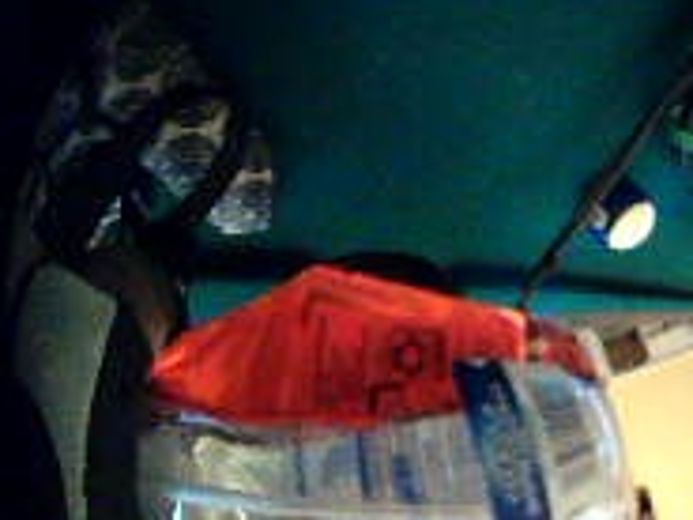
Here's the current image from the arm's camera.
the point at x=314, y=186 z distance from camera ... 203 millimetres.
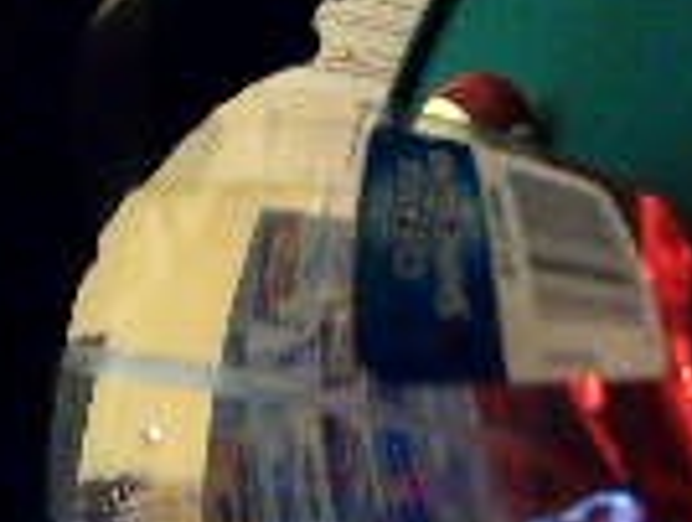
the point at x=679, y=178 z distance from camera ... 105 millimetres.
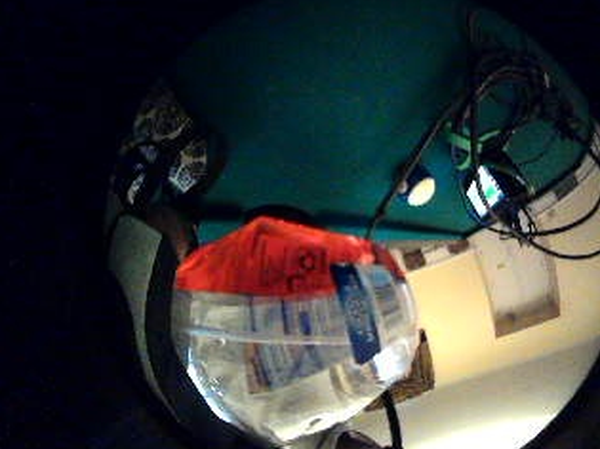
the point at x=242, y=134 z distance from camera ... 129 millimetres.
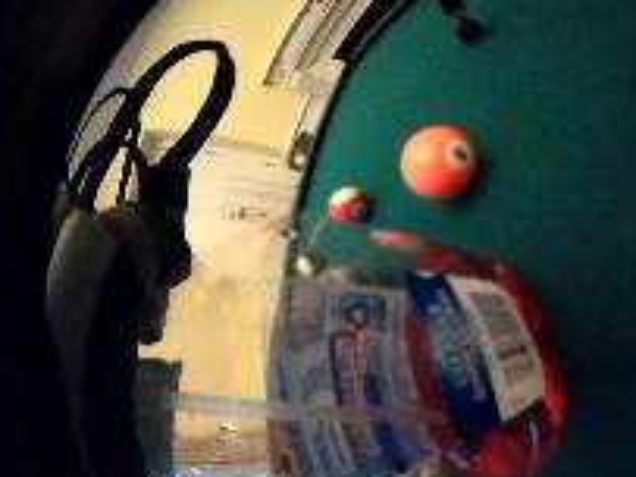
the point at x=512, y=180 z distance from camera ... 141 millimetres.
